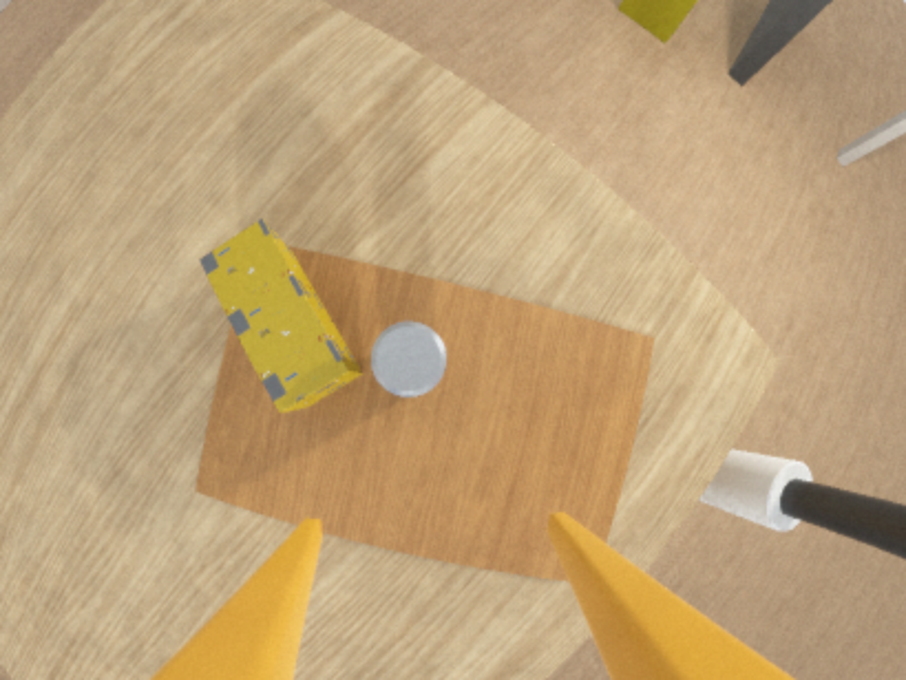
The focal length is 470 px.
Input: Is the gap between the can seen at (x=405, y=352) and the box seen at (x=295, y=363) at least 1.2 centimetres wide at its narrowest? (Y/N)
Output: Y
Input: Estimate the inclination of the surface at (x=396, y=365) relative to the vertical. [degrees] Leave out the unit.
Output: 90
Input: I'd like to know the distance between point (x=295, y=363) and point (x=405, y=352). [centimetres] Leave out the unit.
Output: 9.1
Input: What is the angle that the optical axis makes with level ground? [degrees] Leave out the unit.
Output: 83
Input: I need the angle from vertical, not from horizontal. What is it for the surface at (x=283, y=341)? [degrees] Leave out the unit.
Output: 90
